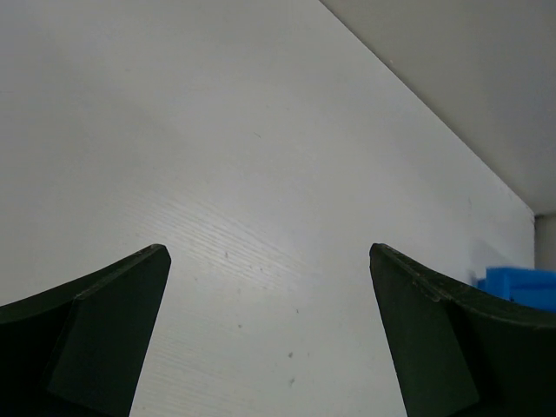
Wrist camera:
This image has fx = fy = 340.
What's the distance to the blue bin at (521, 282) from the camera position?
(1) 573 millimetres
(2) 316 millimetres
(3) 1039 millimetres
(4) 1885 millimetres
1
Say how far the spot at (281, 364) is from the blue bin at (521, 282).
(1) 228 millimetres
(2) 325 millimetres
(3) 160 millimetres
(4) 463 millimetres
4
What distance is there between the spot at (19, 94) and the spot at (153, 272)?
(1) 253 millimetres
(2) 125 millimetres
1
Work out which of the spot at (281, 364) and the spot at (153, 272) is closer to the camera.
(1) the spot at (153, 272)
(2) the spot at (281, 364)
1
